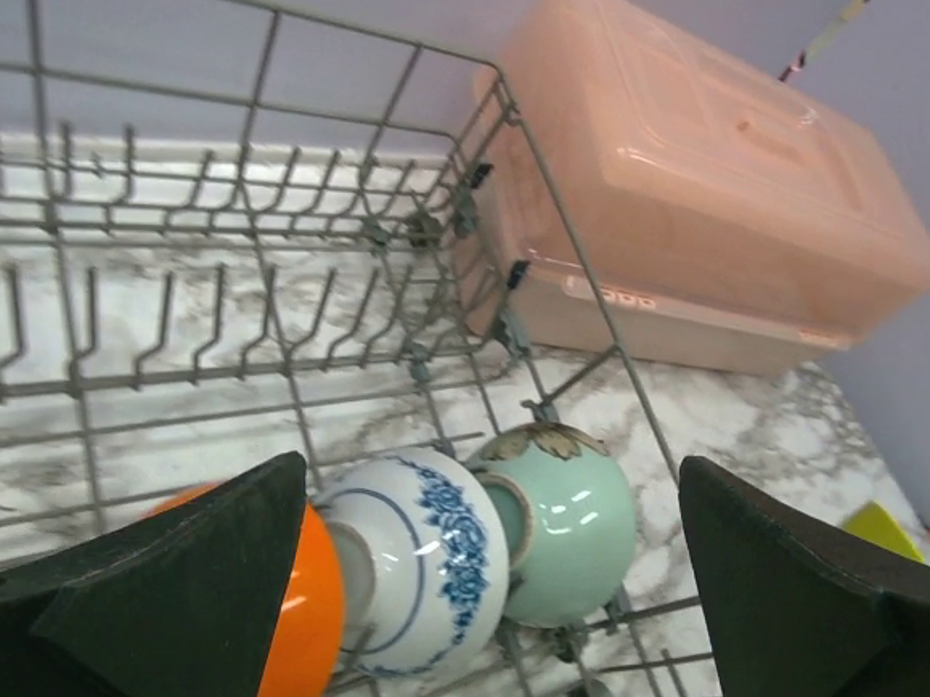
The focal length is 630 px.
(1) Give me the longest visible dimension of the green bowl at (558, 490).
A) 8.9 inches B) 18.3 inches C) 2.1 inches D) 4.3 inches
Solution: D) 4.3 inches
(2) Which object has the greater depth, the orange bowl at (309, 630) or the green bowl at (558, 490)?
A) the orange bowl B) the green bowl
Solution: B) the green bowl
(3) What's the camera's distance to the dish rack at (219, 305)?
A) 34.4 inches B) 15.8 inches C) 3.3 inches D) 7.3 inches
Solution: B) 15.8 inches
